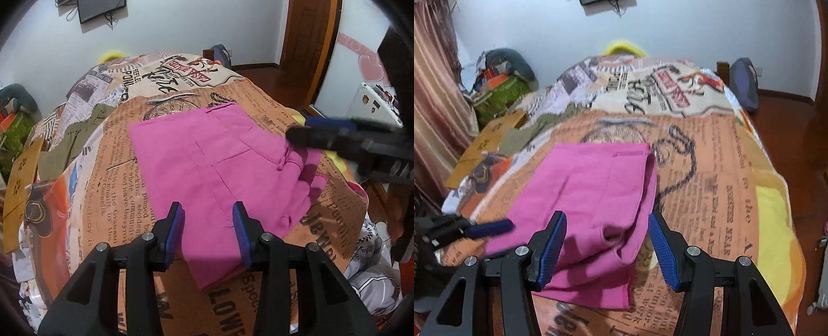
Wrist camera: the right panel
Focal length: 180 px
Along the viewing direction, how far away is the yellow pillow at (623, 49)? Report lengths in cm. A rough figure will do.
approximately 129 cm
Which is at a greater distance from the camera, the point at (743, 163) or the point at (514, 165)?
the point at (514, 165)
Estimate the camera's range to the point at (629, 131). Report lengths in cm. A rough figure will do.
approximately 37 cm
The point at (511, 75) or the point at (567, 187), farther from camera?
the point at (511, 75)
More than 70 cm between the camera and the point at (514, 33)? Return a boolean.
true
Now find how far the yellow pillow at (623, 49) is from the point at (511, 75). Report lengths in cm. A rough figure will do.
approximately 110 cm
What's the camera depth reading for the point at (737, 249)? Report lengths in cm. A rough figure will do.
approximately 17 cm
